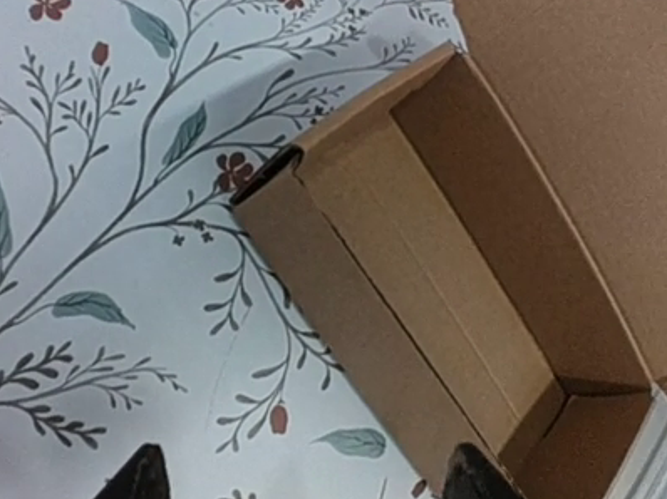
In the frame, are the jaws right or left of the floral cloth seen at (64, 5)?
A: left B: right
B
Along the camera's axes, how far is it from the floral cloth seen at (64, 5) to the box seen at (577, 213) in each of left/right, up/down and forward/back?
A: right by 20.1 cm; down by 8.0 cm; forward by 1.5 cm B: right by 20.1 cm; up by 8.0 cm; forward by 1.5 cm C: left by 20.1 cm; down by 8.0 cm; forward by 1.5 cm D: left by 20.1 cm; up by 8.0 cm; forward by 1.5 cm
A
